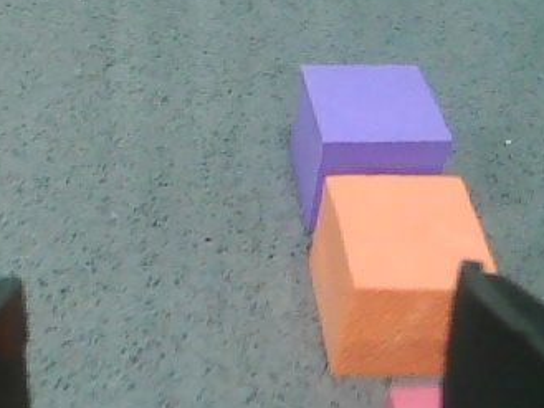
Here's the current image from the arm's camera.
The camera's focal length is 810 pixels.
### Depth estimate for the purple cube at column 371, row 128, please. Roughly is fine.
15 inches.

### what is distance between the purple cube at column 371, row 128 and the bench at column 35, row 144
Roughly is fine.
7 inches.

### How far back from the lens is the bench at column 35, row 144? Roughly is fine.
17 inches.

